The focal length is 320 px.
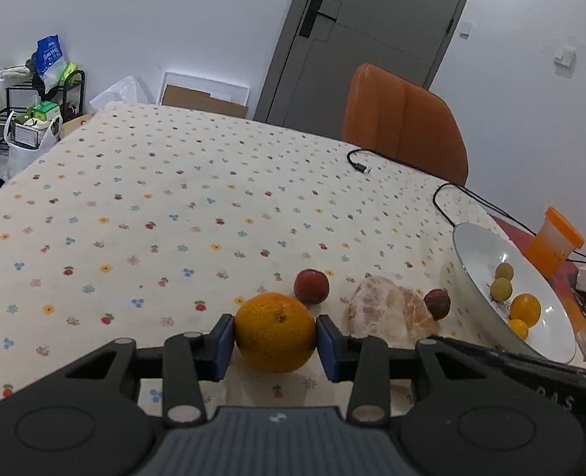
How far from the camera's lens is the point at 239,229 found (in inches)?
9.70

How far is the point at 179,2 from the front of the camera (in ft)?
3.749

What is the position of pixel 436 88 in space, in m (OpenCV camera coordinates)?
(0.806, -0.836, 1.488)

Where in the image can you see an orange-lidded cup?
(555, 242)

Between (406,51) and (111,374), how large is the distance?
1.839 metres

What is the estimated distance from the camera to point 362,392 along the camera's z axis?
6.9 cm

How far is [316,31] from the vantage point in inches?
52.25

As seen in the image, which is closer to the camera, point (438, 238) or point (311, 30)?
point (438, 238)

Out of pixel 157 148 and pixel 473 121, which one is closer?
pixel 157 148

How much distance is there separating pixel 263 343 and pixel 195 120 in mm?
364

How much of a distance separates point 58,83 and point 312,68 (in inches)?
51.68

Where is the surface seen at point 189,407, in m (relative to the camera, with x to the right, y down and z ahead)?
(-0.023, 0.038, 0.060)

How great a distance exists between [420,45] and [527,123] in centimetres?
80.5

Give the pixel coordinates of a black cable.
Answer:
(434, 200)

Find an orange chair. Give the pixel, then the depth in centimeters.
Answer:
(405, 121), 69.8 centimeters

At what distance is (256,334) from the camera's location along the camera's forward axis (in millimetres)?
129

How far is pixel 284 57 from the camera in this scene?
4.584 feet

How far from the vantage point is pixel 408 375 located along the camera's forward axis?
94 millimetres

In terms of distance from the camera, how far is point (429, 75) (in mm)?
1498

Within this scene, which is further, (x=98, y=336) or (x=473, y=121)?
(x=473, y=121)
